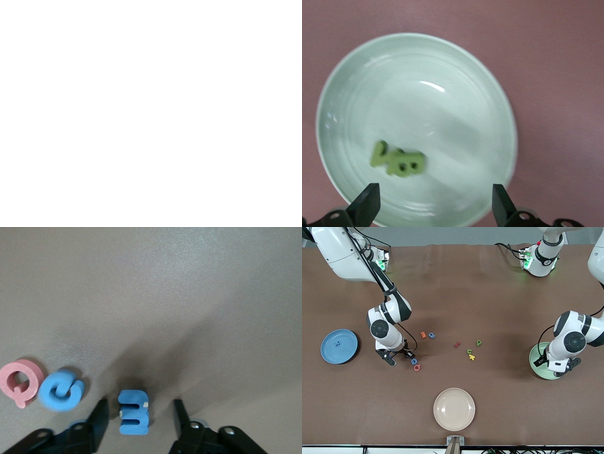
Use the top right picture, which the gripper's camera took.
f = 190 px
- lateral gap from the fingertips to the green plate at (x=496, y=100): right: 5.3 cm
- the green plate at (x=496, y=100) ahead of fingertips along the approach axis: 1.4 cm
